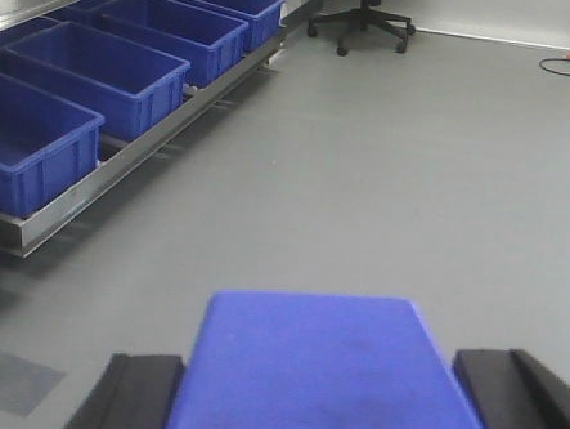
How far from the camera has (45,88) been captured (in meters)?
2.103

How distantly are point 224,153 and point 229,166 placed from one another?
11.5cm

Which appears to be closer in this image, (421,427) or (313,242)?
(421,427)

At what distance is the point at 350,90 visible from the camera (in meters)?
3.066

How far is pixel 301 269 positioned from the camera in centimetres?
177.5

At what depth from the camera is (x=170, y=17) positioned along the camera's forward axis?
110.22 inches

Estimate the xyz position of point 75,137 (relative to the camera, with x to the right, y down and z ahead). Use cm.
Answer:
(-58.9, -21.8, 184.7)

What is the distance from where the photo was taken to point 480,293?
168.0 cm

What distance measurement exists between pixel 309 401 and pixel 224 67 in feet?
8.934

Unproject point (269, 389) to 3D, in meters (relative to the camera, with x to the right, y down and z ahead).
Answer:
(-0.002, 0.025, 0.092)

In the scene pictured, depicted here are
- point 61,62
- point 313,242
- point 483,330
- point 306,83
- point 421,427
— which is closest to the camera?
point 421,427

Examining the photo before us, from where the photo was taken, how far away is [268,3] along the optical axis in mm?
3053

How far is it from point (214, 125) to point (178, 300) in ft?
3.803

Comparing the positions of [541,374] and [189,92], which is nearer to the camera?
[541,374]

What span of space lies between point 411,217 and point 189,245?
2.299ft

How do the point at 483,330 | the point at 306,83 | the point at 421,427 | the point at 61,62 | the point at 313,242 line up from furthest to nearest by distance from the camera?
1. the point at 306,83
2. the point at 61,62
3. the point at 313,242
4. the point at 483,330
5. the point at 421,427

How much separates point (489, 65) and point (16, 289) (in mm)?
2705

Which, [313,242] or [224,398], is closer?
[224,398]

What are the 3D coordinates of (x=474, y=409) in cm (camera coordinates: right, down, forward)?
(2.9, 3.0, 9.7)

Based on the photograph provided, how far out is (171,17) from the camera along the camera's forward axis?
9.180ft

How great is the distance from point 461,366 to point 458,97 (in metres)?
3.057

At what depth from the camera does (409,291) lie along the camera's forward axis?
1698 mm

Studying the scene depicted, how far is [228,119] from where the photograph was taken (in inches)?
107.46
